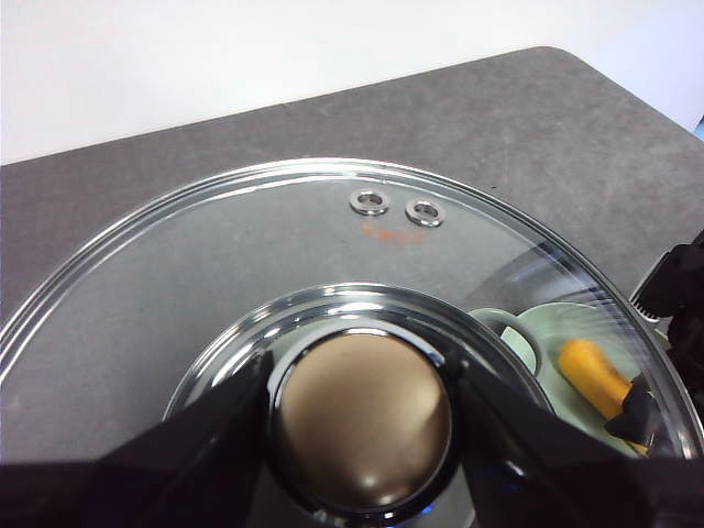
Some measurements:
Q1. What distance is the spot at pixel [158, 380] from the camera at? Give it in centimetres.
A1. The spot at pixel [158, 380] sits about 45.1 centimeters away.

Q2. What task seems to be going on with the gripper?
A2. Handling a lid by its knob

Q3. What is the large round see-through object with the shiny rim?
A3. It is a pot or pan lid.

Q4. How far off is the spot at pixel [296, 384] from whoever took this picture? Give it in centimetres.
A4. Maybe 11.5 centimeters.

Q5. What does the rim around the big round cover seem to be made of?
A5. Shiny metal

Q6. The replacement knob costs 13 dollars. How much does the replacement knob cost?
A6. 13 dollars

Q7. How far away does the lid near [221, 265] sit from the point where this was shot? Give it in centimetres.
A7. About 49.3 centimeters.

